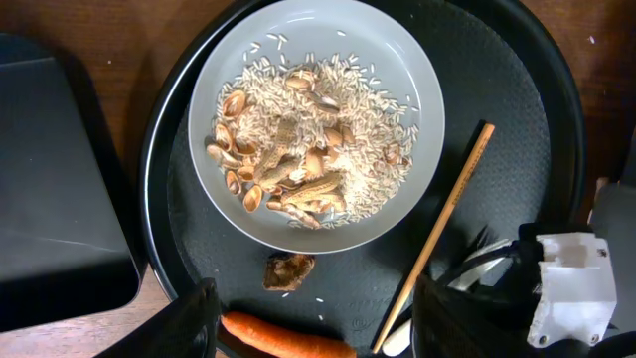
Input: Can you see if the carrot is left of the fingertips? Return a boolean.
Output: True
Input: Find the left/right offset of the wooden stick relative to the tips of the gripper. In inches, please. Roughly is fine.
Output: My estimate is 6 in to the right.
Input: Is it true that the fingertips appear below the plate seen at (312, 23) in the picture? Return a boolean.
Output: True.
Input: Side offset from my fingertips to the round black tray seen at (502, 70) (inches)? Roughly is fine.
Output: My estimate is 6 in to the right.
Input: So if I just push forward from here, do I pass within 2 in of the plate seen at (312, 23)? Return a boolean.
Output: False
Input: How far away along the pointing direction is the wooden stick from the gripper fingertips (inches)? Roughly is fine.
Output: Something like 7 in.
